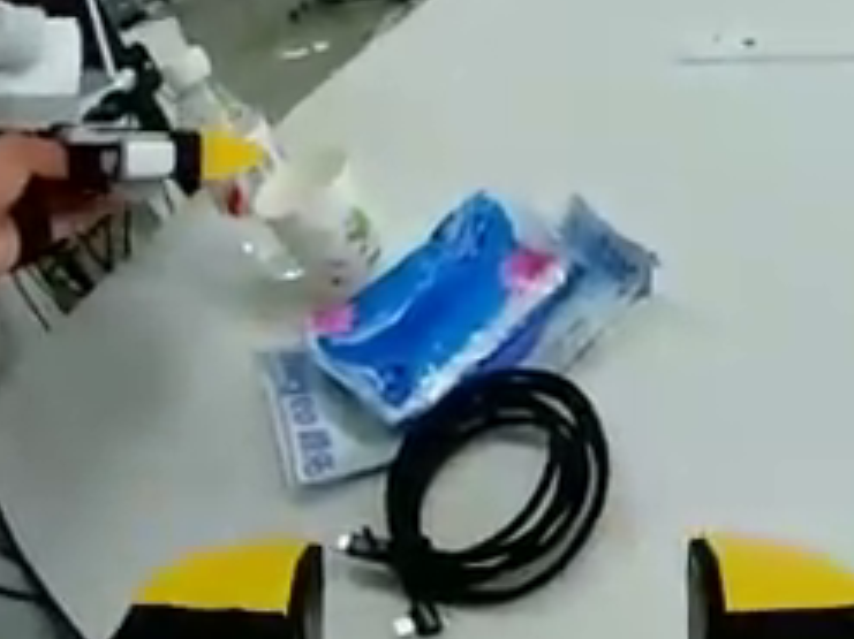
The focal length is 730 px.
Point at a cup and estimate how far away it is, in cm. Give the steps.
Pixel: (305, 205)
Edges: (289, 247), (358, 195)
Size in pixels = √((358 − 289)² + (247 − 195)²) = 86 px
Real size ≈ 5.3 cm
Distance = focal length × real size / size in pixels = 730 × 5.3 / 86 = 45.0 cm
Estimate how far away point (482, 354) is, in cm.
35.2
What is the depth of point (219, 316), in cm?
50.5
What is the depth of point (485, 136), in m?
0.575
